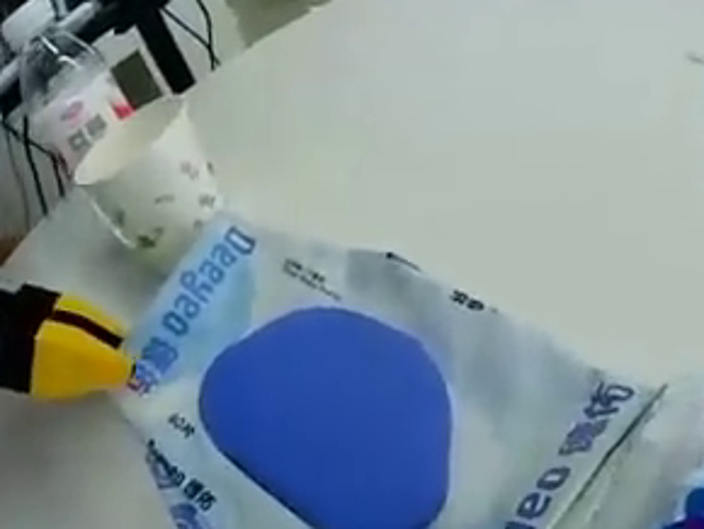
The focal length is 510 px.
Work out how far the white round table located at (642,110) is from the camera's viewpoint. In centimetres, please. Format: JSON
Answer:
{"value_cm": 25.6}
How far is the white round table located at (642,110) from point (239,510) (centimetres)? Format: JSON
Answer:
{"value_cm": 28.7}
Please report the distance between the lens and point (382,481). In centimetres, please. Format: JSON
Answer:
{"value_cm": 15.1}
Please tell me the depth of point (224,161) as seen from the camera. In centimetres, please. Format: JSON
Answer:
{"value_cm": 36.4}
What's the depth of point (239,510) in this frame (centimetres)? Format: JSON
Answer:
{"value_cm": 16.7}
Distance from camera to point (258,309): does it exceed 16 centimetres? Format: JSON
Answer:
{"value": true}
